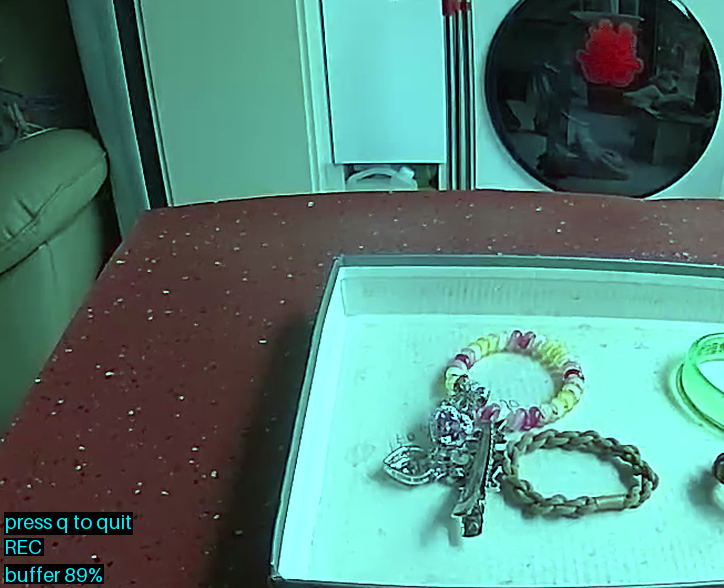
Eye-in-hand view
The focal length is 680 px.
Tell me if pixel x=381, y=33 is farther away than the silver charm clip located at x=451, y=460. yes
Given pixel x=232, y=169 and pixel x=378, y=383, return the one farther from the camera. pixel x=232, y=169
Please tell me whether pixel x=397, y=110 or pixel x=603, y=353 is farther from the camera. pixel x=397, y=110
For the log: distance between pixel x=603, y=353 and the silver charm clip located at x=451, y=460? roughly 12.0 cm
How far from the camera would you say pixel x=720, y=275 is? roughly 35.1 cm
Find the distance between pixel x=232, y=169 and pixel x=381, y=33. roughly 43.9 cm
